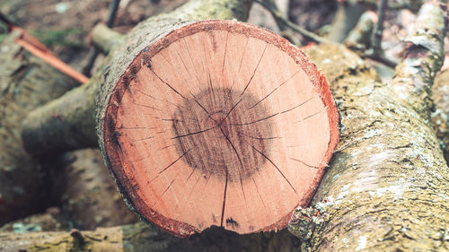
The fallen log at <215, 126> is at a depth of 49 cm.
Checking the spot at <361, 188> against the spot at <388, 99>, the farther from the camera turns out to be the spot at <388, 99>.
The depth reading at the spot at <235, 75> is 49 cm.
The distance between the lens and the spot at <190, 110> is 49 cm.
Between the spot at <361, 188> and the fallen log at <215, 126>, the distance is 14 cm.
